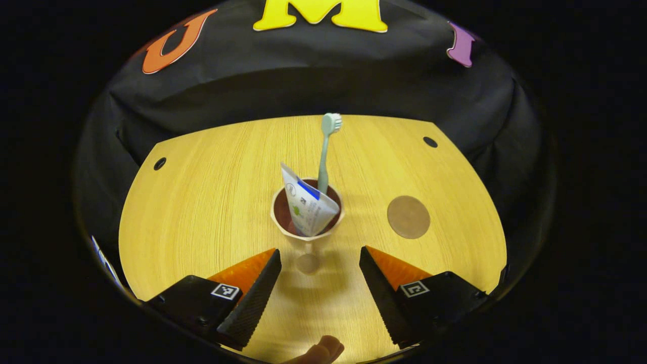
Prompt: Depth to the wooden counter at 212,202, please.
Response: Approximately 0.251 metres.

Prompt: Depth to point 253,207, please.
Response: Approximately 0.253 metres.

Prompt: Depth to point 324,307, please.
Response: Approximately 0.161 metres.

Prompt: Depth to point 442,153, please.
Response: Approximately 0.377 metres.

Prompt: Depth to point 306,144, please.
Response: Approximately 0.358 metres.

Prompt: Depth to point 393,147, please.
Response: Approximately 0.374 metres.

